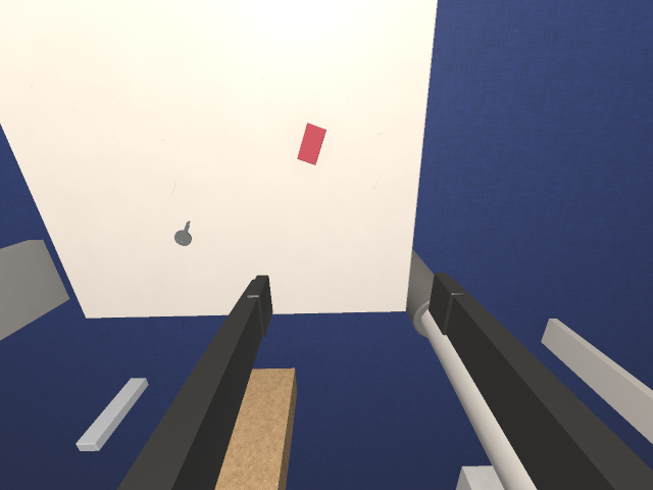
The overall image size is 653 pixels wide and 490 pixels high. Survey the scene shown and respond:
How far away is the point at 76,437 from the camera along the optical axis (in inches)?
65.66

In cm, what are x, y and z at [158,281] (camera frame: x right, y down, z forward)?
(-30.1, 6.5, 45.9)

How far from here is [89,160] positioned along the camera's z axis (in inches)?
15.15

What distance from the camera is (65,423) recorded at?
1.62 m

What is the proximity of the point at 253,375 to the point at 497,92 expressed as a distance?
5.633 feet

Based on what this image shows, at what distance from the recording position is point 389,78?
0.35 meters

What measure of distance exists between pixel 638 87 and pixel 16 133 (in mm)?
1763

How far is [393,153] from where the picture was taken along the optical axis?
381 millimetres

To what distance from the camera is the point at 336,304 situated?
18.75 inches

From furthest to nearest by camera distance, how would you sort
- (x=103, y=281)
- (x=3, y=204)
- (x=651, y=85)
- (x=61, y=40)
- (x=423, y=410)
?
(x=423, y=410), (x=3, y=204), (x=651, y=85), (x=103, y=281), (x=61, y=40)

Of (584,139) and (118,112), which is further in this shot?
(584,139)

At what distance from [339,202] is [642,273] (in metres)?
1.72

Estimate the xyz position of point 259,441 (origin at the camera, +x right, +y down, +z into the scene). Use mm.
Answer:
(-285, 837, 1090)

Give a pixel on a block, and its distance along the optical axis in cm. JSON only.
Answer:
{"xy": [311, 144], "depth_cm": 36.2}

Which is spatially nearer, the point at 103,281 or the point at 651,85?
the point at 103,281

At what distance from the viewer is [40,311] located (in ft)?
3.78

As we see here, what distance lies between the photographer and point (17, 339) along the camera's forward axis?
4.526 ft

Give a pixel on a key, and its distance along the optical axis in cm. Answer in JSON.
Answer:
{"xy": [184, 236], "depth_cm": 42.4}

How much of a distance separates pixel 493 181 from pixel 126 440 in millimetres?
2614
